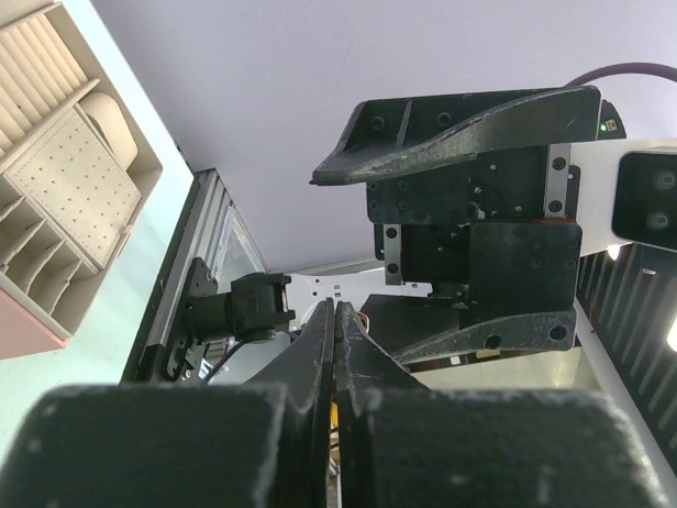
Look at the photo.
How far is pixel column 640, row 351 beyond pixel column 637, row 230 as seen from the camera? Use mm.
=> About 3261 millimeters
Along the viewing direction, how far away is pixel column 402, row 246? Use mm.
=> About 236 millimeters
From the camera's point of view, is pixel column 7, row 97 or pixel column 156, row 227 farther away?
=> Pixel column 156, row 227
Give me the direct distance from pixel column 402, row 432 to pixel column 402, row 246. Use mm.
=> About 207 millimeters
